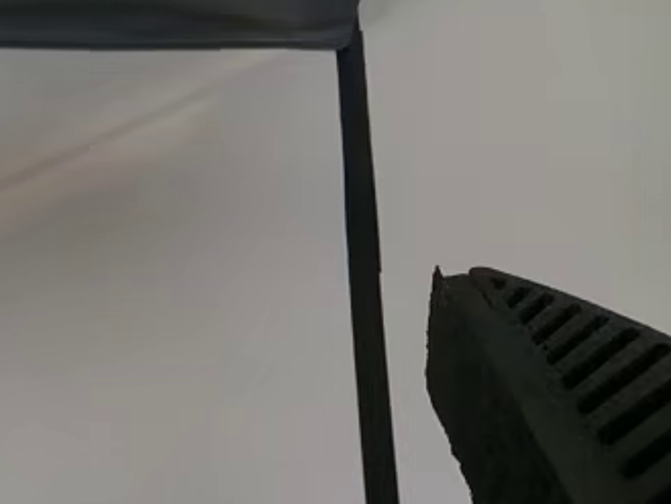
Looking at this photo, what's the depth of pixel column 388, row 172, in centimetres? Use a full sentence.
The range from the camera to pixel column 388, row 172 is 50.8 centimetres.
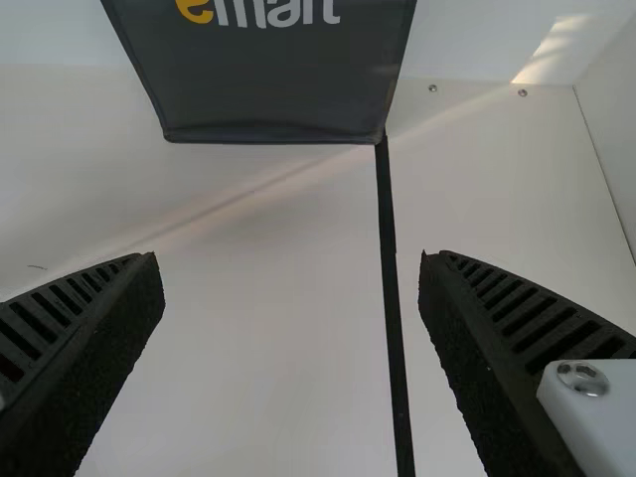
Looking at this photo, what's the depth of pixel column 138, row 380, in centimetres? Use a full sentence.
The range from the camera to pixel column 138, row 380 is 39.6 centimetres.
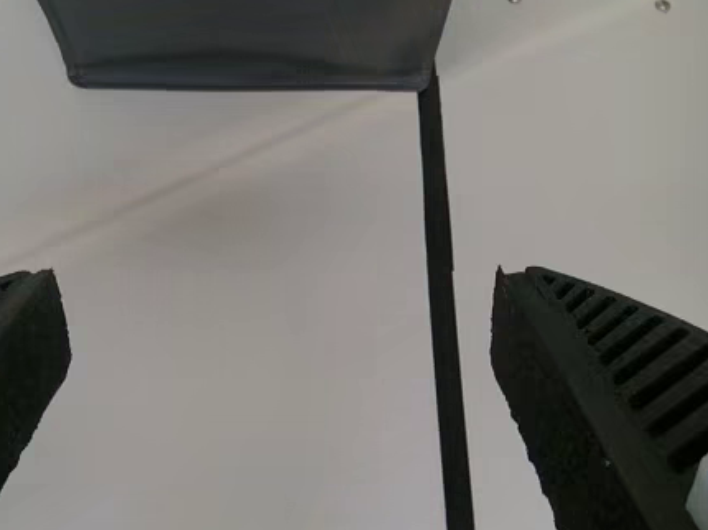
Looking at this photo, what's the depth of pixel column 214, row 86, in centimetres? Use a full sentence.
The range from the camera to pixel column 214, row 86 is 51.2 centimetres.
